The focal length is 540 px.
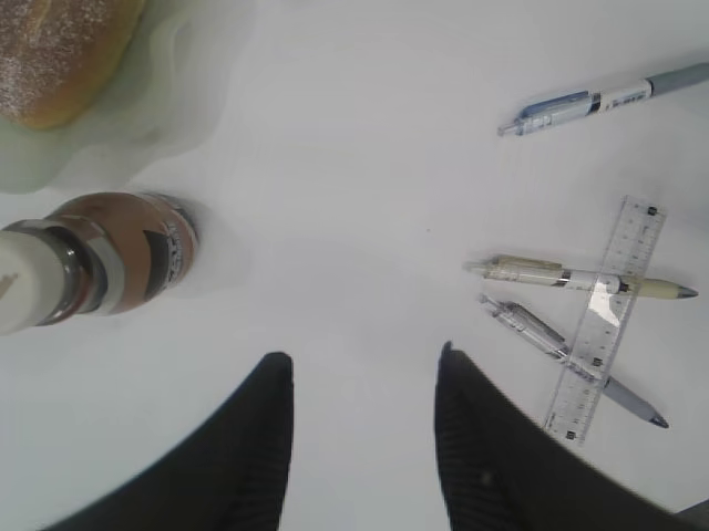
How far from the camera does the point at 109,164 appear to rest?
32.2 cm

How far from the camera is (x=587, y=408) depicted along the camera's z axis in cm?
35.2

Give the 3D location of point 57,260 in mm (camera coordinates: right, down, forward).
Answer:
(-97, 4, 178)

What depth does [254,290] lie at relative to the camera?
33.4 centimetres

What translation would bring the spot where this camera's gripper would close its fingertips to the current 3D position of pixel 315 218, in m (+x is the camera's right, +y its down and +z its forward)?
(-0.027, -0.049, 0.211)

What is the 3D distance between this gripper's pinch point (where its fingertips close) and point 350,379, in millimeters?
228

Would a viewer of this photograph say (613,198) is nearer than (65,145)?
No

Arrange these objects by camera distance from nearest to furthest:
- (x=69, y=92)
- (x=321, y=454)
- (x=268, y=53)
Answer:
(x=69, y=92) → (x=268, y=53) → (x=321, y=454)

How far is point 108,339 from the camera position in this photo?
0.332m

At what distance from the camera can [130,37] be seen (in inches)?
11.42

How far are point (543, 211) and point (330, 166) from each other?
5.30 inches

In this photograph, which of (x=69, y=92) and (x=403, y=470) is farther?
(x=403, y=470)

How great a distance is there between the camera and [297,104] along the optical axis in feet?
1.065

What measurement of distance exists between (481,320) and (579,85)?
15.5 cm

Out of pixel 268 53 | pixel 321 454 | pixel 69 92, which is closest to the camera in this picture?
pixel 69 92

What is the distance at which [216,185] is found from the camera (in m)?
0.327

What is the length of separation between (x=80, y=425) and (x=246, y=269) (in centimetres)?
13.9

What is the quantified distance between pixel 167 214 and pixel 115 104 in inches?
2.55

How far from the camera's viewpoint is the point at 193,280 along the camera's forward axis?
331 mm

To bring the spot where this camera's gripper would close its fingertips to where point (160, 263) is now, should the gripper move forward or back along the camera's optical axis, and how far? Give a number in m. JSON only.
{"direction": "forward", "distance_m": 0.130}

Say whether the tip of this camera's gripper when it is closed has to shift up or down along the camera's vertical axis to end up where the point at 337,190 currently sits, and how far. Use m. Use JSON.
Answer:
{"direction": "up", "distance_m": 0.066}

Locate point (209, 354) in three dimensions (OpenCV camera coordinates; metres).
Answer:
(-0.089, 0.066, 0.336)

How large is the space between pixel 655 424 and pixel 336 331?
215 mm

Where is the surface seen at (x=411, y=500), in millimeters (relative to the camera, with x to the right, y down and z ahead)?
(36, 164, 353)

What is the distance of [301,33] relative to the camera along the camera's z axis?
1.052ft

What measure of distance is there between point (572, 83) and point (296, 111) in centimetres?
16.7

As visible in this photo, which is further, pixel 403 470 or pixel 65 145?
pixel 403 470
